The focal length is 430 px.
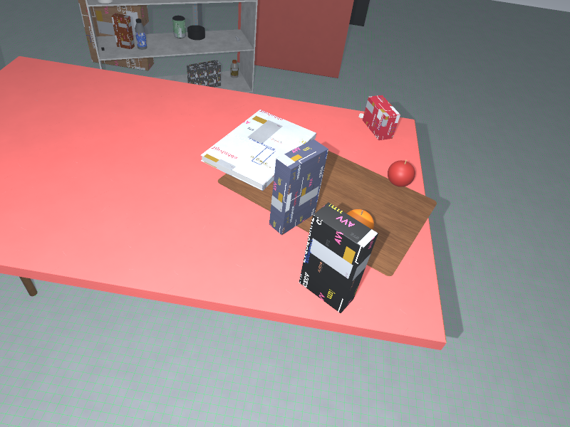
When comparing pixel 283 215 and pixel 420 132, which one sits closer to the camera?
pixel 283 215

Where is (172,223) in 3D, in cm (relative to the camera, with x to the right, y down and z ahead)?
(-21.7, 1.8, 82.8)

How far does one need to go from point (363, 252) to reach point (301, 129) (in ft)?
1.731

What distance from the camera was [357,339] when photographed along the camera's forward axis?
163.2cm

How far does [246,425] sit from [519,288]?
1.302m

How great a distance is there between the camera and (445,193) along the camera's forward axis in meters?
2.292

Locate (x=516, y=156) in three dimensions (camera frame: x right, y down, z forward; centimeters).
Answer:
(139.9, -34.2, 259.9)

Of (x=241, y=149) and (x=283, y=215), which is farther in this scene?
(x=241, y=149)

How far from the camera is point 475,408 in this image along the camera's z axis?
1.490m

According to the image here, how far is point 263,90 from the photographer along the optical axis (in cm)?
285.9

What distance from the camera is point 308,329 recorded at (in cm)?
164.1

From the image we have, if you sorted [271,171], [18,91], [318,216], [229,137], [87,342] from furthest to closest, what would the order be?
[87,342] → [18,91] → [229,137] → [271,171] → [318,216]

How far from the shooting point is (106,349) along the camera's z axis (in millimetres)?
1508

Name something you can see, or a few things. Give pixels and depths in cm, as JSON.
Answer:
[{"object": "box", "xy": [380, 117], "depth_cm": 106.5}, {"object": "book", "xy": [256, 148], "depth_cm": 99.3}]

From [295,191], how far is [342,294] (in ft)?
0.658

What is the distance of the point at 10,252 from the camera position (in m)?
0.744

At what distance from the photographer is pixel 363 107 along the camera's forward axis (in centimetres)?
283.0

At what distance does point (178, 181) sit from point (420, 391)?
3.782ft
